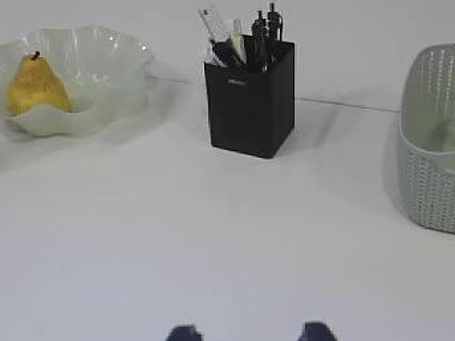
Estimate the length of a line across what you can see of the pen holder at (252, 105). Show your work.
Physical size ≈ 9.2 cm
Opposite edges: (208, 100), (293, 100)
Size in pixels = 293 - 208 = 85 px
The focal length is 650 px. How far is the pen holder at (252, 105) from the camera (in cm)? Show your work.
Depth = focal length × physical size / size in pixels = 650 × 9.2 / 85 = 70.4 cm
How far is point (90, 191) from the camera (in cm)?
66.4
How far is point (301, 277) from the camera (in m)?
0.556
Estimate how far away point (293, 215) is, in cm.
62.0
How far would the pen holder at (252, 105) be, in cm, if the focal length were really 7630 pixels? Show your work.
Depth = focal length × physical size / size in pixels = 7630 × 9.2 / 85 = 825.8 cm
